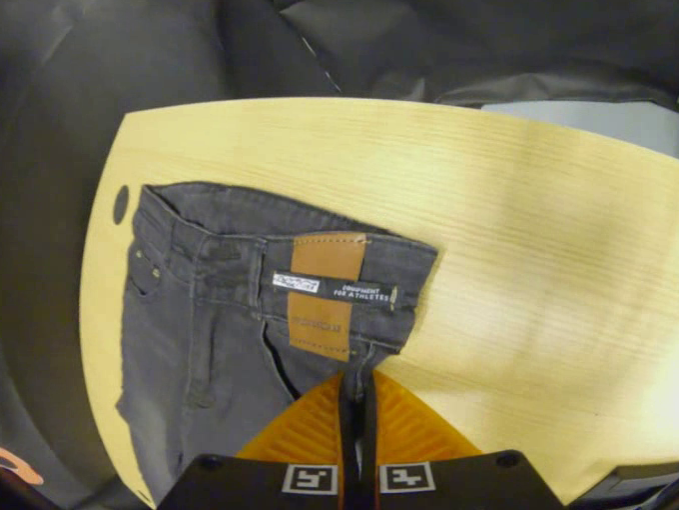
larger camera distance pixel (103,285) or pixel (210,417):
pixel (103,285)
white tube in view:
no
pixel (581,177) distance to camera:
12.3cm
